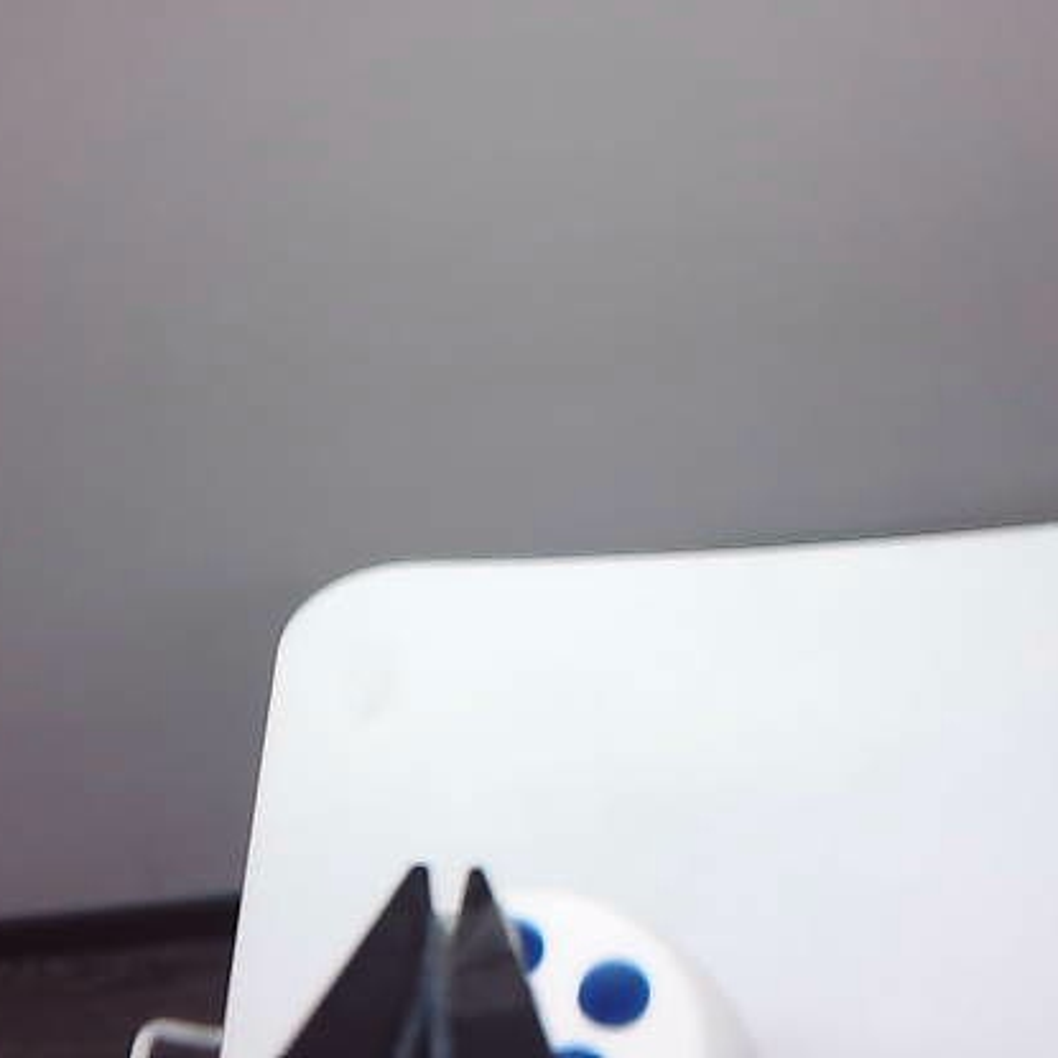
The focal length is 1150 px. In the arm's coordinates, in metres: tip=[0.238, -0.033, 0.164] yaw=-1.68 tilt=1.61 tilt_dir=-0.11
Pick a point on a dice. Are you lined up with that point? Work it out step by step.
Dice: pixel (595, 998)
Spot straight below the gripper: below the picture
Offset right in the picture ≈ 0.004 m
Offset up in the picture ≈ 0.096 m
Picture right, in the arm's axes = (cos(yaw), sin(yaw)) = (cos(-1.68), sin(-1.68)) = (-0.109, -0.994)
Picture up, in the arm's axes = (-sin(yaw), cos(yaw)) = (0.994, -0.109)
Move = offset right · picture right + offset up · picture up = 0.004 · (-0.109, -0.994) + 0.096 · (0.994, -0.109) = (0.095, -0.014) m
Target = tip + move = (0.238, -0.033) + (0.095, -0.014) = (0.333, -0.047) m
Distance to move = √(0.095² + (-0.014)²) = 0.096 m
Lined up (within 0.02 m)? 0.096 ≥ 0.02, so no
